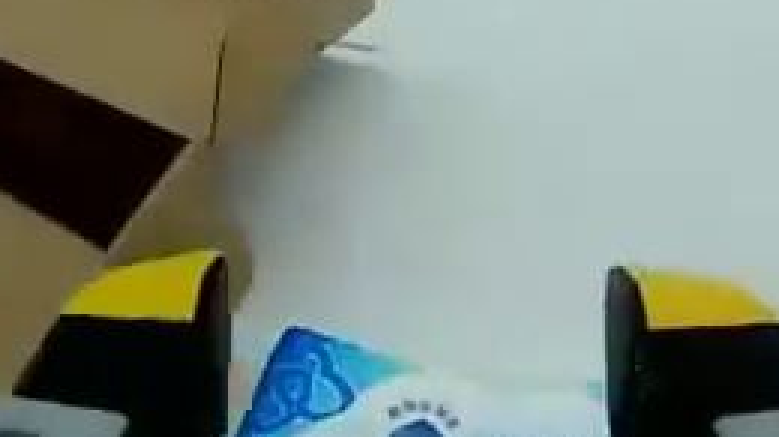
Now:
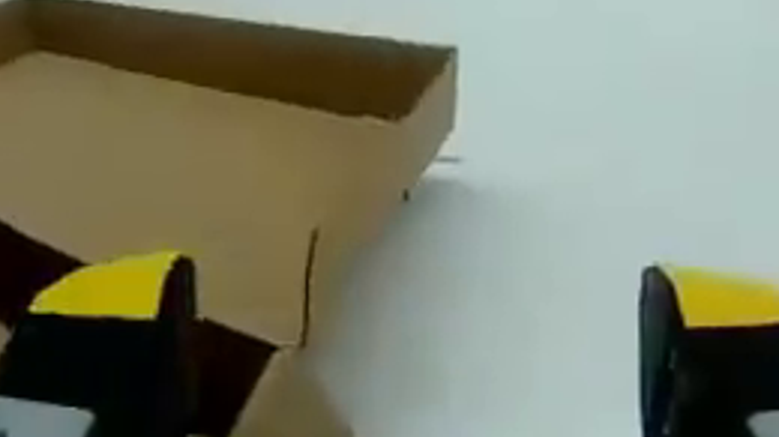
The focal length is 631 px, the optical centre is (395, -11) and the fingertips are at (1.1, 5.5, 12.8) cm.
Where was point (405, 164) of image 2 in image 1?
[320, 23]
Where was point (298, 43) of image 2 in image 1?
out of view
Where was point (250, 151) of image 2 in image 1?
[192, 12]
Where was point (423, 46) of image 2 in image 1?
out of view
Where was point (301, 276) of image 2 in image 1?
[211, 82]
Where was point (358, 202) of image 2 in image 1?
[270, 33]
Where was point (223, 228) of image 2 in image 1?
[161, 62]
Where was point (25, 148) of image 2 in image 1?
[4, 2]
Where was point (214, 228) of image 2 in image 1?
[154, 61]
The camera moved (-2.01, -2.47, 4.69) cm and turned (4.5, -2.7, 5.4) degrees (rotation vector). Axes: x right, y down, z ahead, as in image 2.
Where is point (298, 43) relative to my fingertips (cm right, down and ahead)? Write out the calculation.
In image 1: out of view, so can't triangulate
Depth by eye ≈ 30.0 cm
Right of the camera = (x - centre x) × depth / focal length = (298 - 395) × 30.0 / 631 = -4.6 cm
Down from the camera = (y - centre y) × depth / focal length = (43 - (-11)) × 30.0 / 631 = 2.6 cm
Offset = (right, down, depth) - fingertips = (-4.6, 2.6, 30.0) - (1.1, 5.5, 12.8) = (-5.7, -2.9, 17.2) cm
If I closed now, would that point be between the fingertips? no
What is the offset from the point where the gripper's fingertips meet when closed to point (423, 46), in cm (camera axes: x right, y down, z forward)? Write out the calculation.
In image 1: out of view, so can't triangulate
Depth by eye ≈ 27.8 cm
Right of the camera = (x - centre x) × depth / focal length = (423 - 395) × 27.8 / 631 = 1.2 cm
Down from the camera = (y - centre y) × depth / focal length = (46 - (-11)) × 27.8 / 631 = 2.5 cm
Offset = (right, down, depth) - fingertips = (1.2, 2.5, 27.8) - (1.1, 5.5, 12.8) = (0.1, -3.0, 15.0) cm
If I closed now, would that point be between the fingertips? no
